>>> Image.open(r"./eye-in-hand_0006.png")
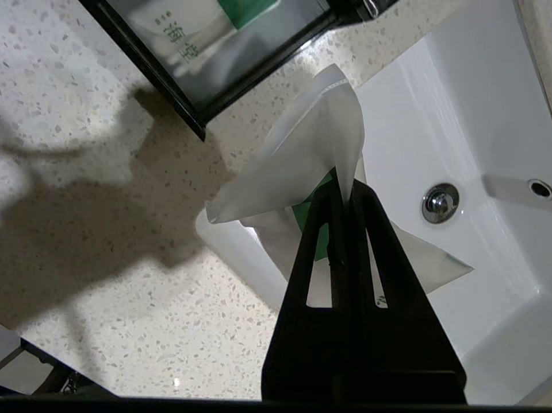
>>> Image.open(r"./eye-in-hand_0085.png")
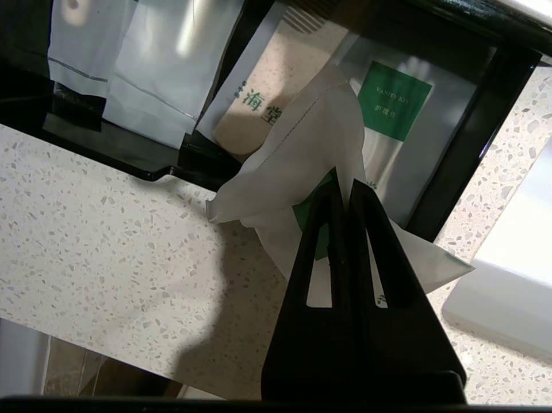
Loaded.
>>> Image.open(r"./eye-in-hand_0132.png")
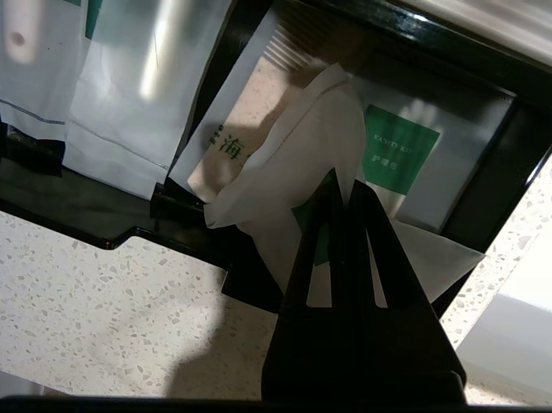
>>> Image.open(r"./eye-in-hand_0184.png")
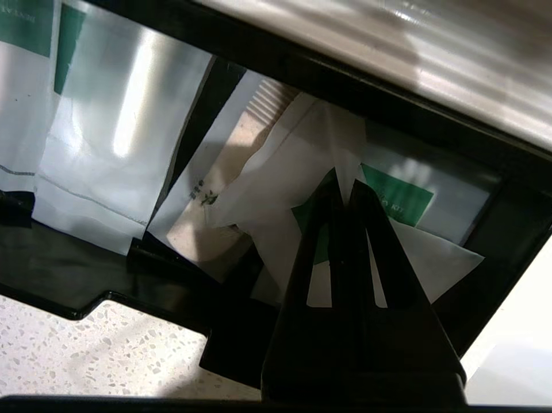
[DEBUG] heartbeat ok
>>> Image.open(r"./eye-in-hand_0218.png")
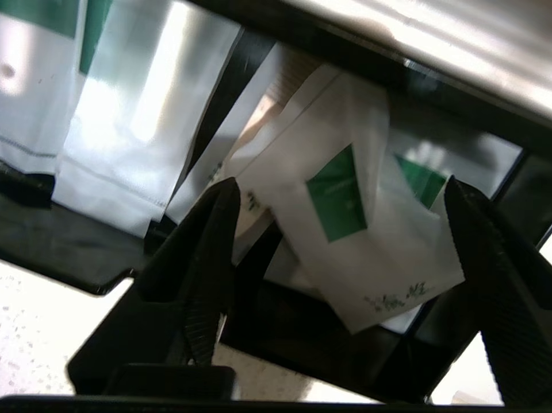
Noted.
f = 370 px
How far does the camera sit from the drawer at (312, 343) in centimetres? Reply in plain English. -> 14.6 cm from the camera.
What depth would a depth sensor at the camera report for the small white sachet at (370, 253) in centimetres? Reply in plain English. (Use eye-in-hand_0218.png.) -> That's 14.3 cm.
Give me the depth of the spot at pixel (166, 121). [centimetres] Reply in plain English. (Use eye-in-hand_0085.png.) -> About 19.2 cm.
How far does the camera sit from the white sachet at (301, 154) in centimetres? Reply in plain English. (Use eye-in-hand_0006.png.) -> 12.8 cm or so.
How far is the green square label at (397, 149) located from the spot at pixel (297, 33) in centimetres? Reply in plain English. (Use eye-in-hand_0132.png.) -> I'd say 5.7 cm.
